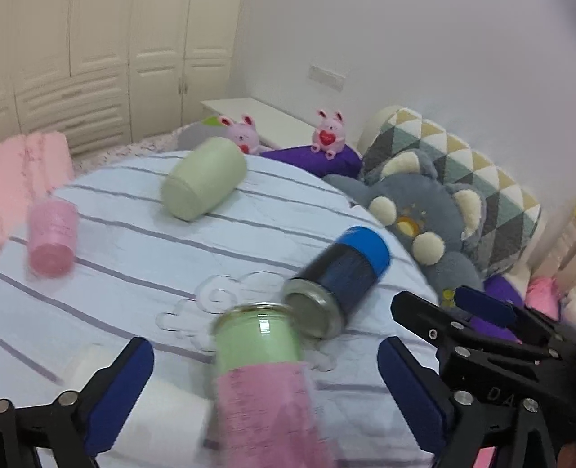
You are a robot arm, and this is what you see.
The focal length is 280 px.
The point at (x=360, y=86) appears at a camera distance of 46 in.
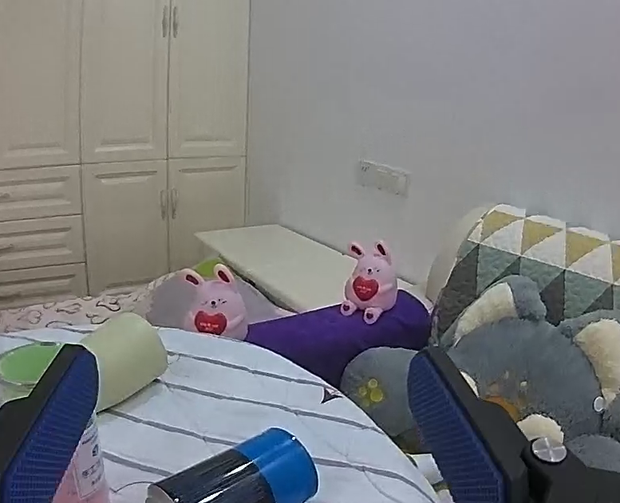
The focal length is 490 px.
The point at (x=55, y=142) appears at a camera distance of 71 in.
